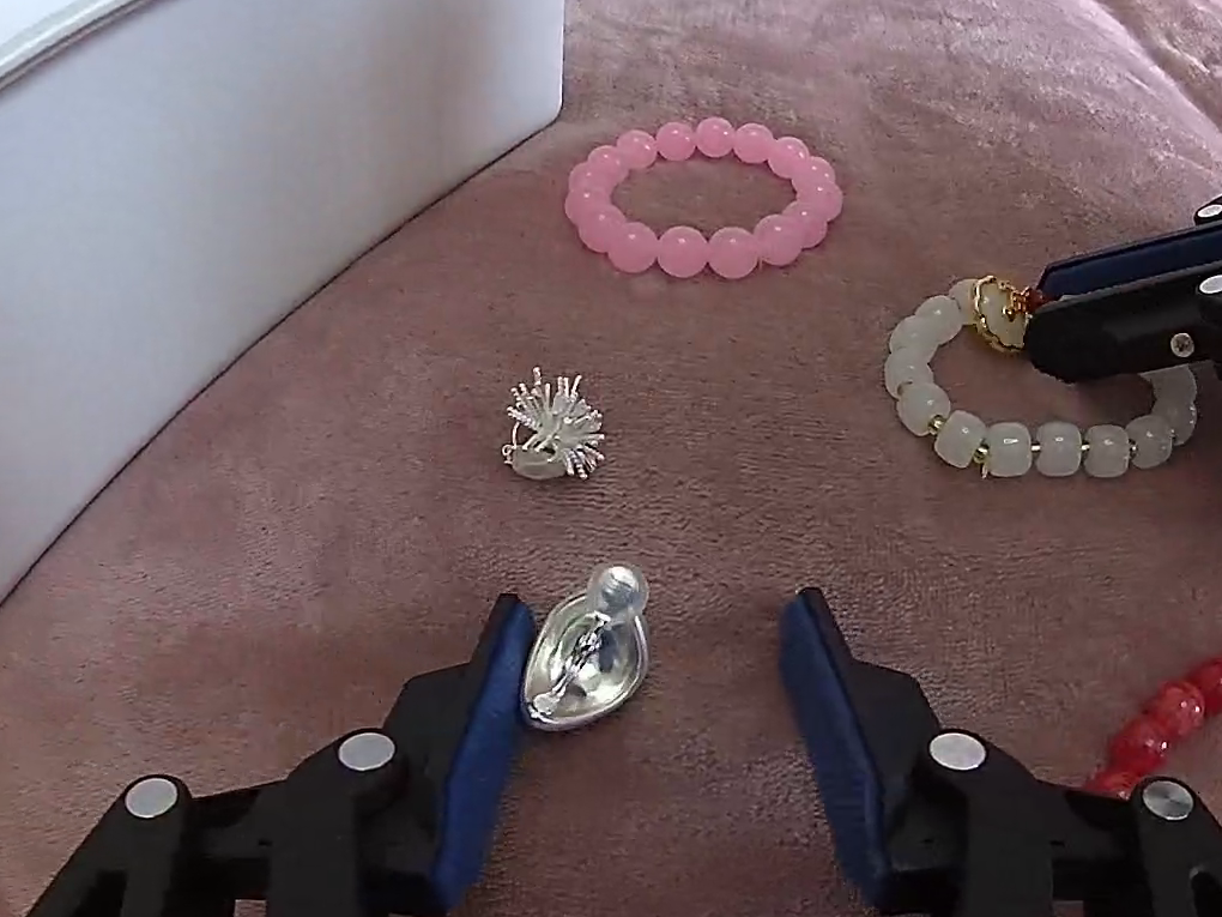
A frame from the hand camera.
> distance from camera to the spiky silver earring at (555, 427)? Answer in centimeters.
13.1 cm
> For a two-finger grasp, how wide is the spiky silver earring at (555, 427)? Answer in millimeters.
17 mm
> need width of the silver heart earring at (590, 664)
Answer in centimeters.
1.7 cm
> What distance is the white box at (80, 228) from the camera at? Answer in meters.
0.101 m
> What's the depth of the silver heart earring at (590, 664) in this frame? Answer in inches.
4.1 in
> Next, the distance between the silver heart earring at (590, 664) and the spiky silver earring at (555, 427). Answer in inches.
1.8 in
